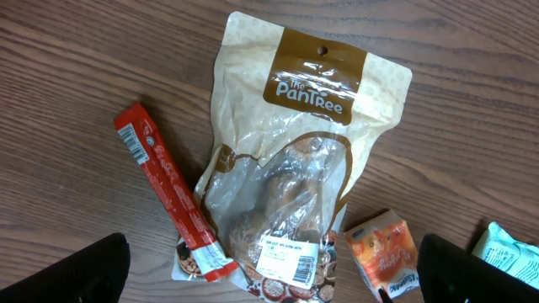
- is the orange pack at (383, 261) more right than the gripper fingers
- yes
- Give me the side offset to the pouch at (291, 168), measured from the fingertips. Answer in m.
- right: 0.017 m
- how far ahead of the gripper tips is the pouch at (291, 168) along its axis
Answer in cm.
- 11.6 cm
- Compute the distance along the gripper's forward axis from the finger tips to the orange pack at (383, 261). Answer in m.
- 0.106 m
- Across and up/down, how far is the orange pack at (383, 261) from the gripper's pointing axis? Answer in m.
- right: 0.102 m, down: 0.123 m
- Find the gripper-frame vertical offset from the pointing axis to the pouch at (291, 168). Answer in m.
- down: 0.034 m
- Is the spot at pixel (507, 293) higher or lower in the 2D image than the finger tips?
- lower
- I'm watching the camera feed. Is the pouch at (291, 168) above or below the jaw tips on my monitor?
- above
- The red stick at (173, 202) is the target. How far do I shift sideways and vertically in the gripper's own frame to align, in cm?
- left: 7.7 cm, down: 6.0 cm
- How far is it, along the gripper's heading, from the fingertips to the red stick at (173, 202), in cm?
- 10.8 cm
